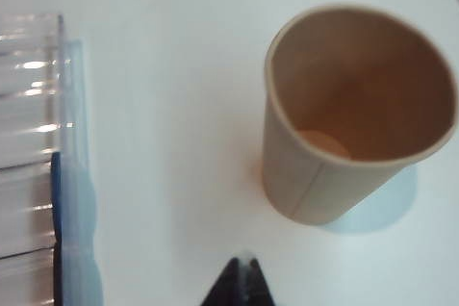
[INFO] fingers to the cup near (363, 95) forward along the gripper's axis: 12 cm.
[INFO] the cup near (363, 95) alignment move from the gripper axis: 5 cm right, 3 cm down.
